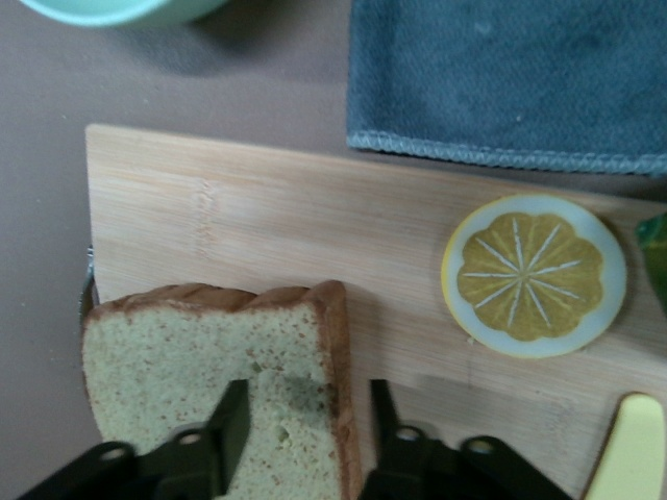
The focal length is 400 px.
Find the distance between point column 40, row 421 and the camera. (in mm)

About 280 millimetres.

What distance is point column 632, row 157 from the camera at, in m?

About 0.129 metres.

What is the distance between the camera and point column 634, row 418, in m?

About 0.138 metres.

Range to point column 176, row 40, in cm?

About 17.8 centimetres.

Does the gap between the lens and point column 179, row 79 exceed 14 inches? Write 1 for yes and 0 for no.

0

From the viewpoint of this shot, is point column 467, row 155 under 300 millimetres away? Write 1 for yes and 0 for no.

1

